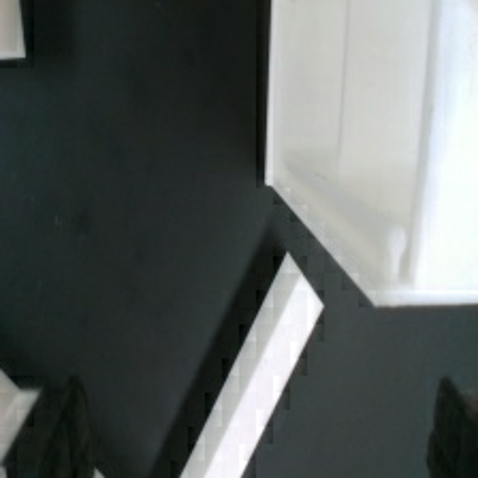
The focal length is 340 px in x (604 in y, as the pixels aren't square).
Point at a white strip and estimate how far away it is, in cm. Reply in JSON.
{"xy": [291, 310], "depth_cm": 21.2}
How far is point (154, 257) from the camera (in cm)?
22.4
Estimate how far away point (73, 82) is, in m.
0.203
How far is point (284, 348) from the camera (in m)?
0.214
